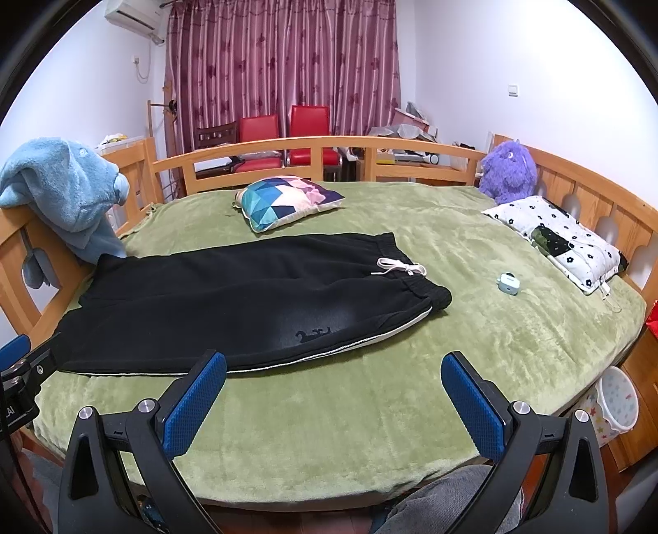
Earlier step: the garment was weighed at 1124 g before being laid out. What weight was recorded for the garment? The garment was recorded at 1124 g.
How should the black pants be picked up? Grip the waistband with both grippers
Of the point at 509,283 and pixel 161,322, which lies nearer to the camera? Should be pixel 161,322.
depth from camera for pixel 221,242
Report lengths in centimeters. Around 73.1 cm.
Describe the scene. A pair of black pants with a white drawstring lies flat on a bed with a green cover and a wooden frame. Pillows and a fluffy purple item sit around the edges, and a light blue cloth hangs over the frame on the left. Two black grippers with blue pads reach in from the bottom, and red chairs stand in front of patterned curtains at the back.
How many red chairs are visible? Two
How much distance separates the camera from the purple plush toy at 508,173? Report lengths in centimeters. 100.9 cm, roughly.
